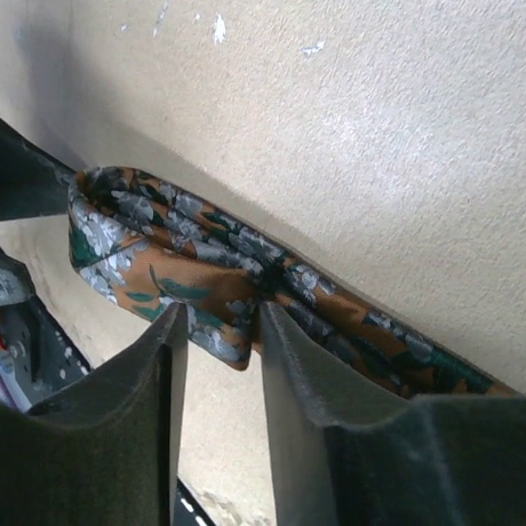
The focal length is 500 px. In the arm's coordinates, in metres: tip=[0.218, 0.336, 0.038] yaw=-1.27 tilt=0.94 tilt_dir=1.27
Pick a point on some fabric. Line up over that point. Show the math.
Fabric: pixel (164, 250)
Where the gripper would land: (228, 308)
Gap right in the picture ~ -0.026 m
Gap up in the picture ~ 0.012 m
Picture right, in the arm's axes = (cos(yaw), sin(yaw)) = (cos(-1.27), sin(-1.27)) = (0.296, -0.955)
Picture up, in the arm's axes = (-sin(yaw), cos(yaw)) = (0.955, 0.296)
Move = gap right * picture right + gap up * picture up = -0.026 * (0.296, -0.955) + 0.012 * (0.955, 0.296) = (0.004, 0.028) m
New position = tip + move = (0.218, 0.336) + (0.004, 0.028) = (0.222, 0.364) m
Length of the move = sqrt(0.004**2 + 0.028**2) = 0.028 m
Already lined up (within 0.02 m)? 0.028 >= 0.02, so no
